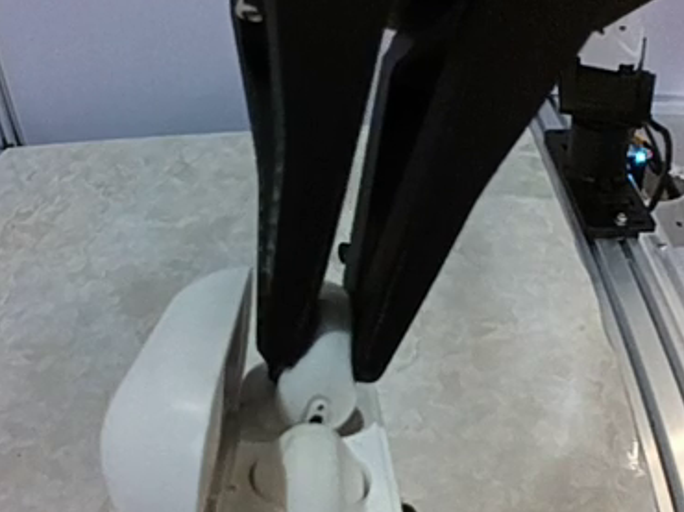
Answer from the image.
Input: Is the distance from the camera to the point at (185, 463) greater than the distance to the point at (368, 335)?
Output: no
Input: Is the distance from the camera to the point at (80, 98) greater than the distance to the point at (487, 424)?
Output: yes
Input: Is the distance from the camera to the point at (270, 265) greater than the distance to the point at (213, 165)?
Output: no
